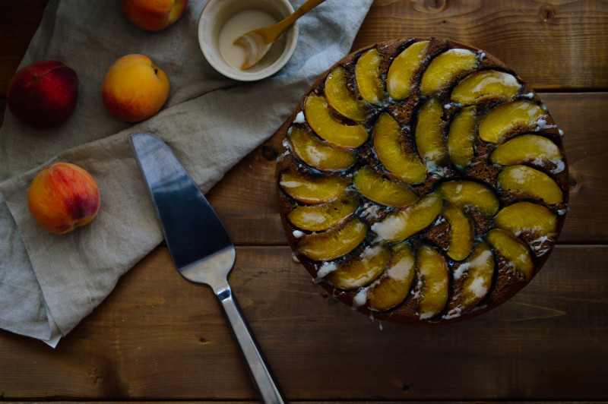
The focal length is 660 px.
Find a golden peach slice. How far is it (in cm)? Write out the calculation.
Position in the image: (432, 282)
Opposite edges: (430, 246), (432, 316)
Span in pixels = sqrt((432 - 430)**2 + (316 - 246)**2) = 70 px
Actual span ~ 5.8 cm
Distance from the camera = focal length * actual span / span in pixels = 660 * 5.8 / 70 = 54.7 cm
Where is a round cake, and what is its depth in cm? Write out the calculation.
Position in the image: (422, 181)
Opposite edges: (283, 140), (562, 222)
Span in pixels = sqrt((562 - 283)**2 + (222 - 140)**2) = 291 px
Actual span ~ 24.3 cm
Distance from the camera = focal length * actual span / span in pixels = 660 * 24.3 / 291 = 55.1 cm
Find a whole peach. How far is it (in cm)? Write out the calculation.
Position in the image: (63, 197)
Opposite edges: (27, 204), (99, 190)
Span in pixels = sqrt((99 - 27)**2 + (204 - 190)**2) = 73 px
Actual span ~ 6.9 cm
Distance from the camera = focal length * actual span / span in pixels = 660 * 6.9 / 73 = 62.4 cm
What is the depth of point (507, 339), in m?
0.677
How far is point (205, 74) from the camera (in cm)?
68.2
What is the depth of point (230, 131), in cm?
67.6
